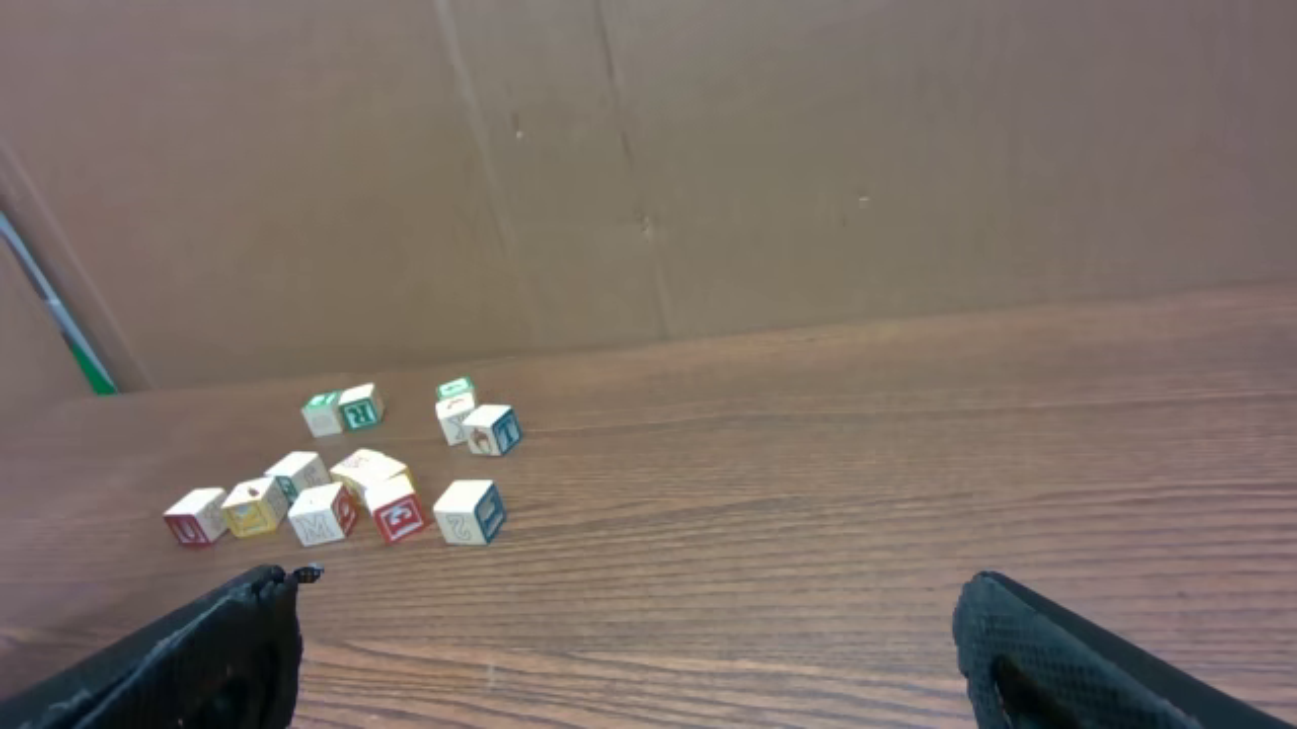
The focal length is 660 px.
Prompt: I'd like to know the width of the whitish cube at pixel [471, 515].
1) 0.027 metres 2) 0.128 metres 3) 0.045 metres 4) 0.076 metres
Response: 3

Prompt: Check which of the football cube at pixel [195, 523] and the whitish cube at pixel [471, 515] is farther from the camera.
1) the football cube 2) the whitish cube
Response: 1

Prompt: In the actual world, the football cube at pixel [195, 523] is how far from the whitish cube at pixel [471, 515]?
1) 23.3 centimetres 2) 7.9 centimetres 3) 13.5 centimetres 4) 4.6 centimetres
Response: 1

